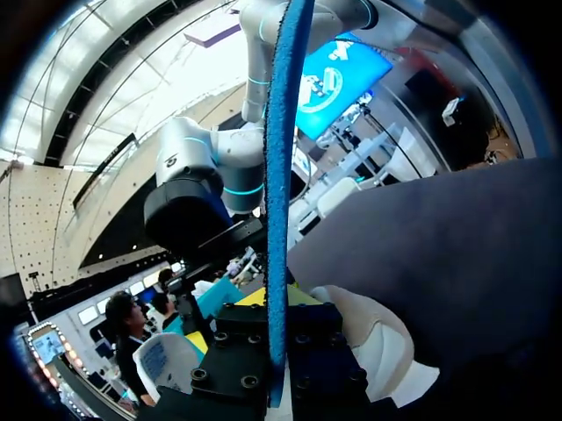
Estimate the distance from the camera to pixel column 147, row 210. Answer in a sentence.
Its depth is about 12.7 centimeters.

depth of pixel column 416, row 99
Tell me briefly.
Looks like 104.7 centimeters.

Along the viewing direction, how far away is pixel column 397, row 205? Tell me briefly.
Estimated at 37.2 centimeters.

